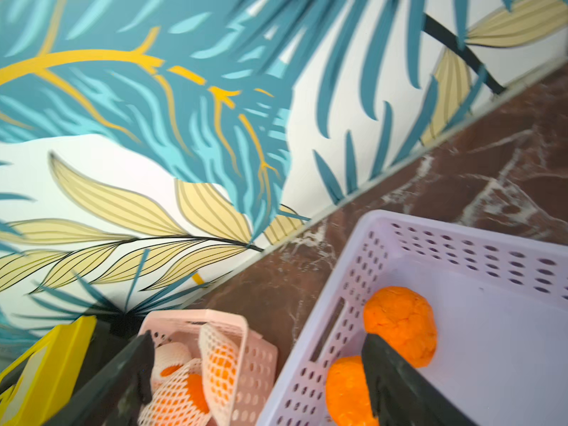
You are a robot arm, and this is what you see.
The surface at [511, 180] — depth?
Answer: 11.8 in
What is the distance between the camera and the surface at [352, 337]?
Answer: 11.3 in
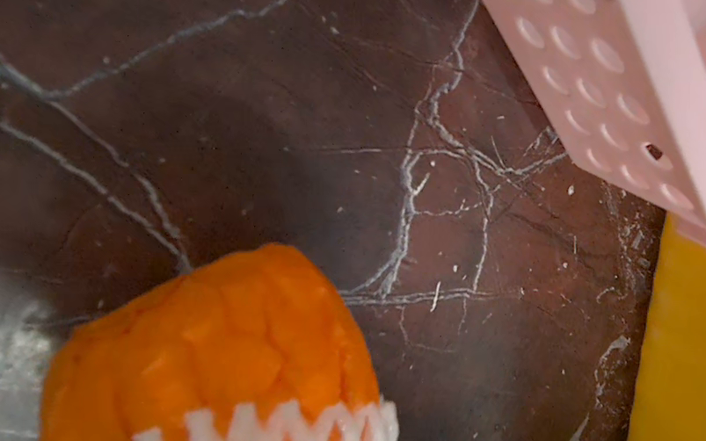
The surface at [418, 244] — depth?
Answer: 7.0 in
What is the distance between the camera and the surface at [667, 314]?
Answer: 8.2 in
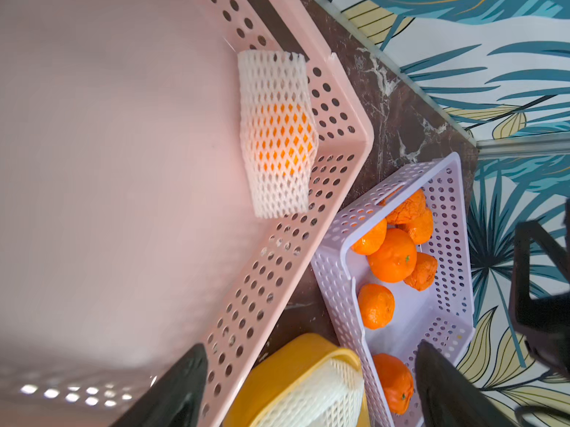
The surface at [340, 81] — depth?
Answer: 8.3 in
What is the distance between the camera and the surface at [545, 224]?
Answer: 18.7 in
